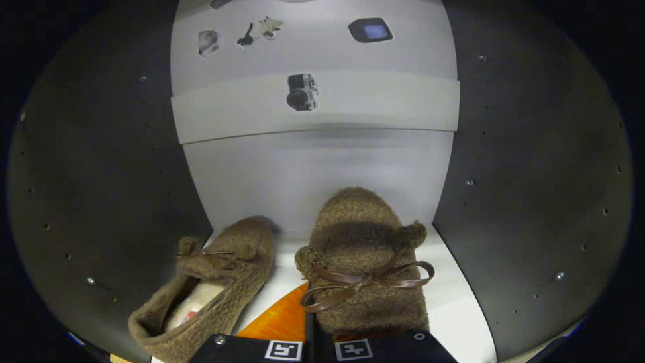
the back panel seen at column 311, row 166 distance from viewpoint:
24.8 cm.
depth to the point at column 215, row 57:
18.5 cm.
the point at column 414, row 61 range from camera:
18.7 cm.
the point at column 287, row 288 camera depth:
22.0 cm.
distance camera to the point at column 243, row 65:
19.2 cm.
